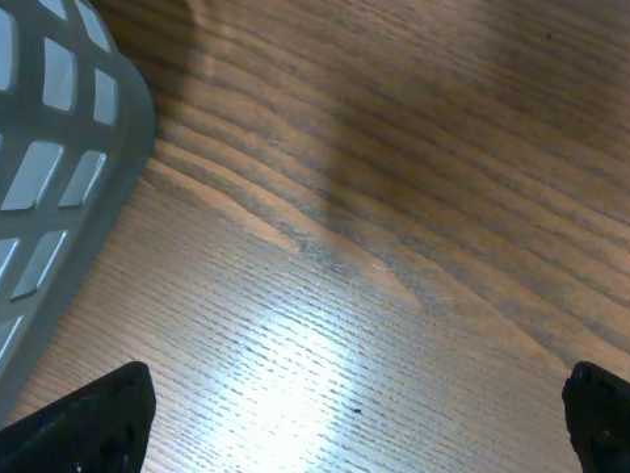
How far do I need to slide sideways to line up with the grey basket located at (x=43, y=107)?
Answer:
left by 8.8 centimetres
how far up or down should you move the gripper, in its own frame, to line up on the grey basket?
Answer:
up by 5.3 centimetres
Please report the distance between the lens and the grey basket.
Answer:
roughly 11.9 centimetres
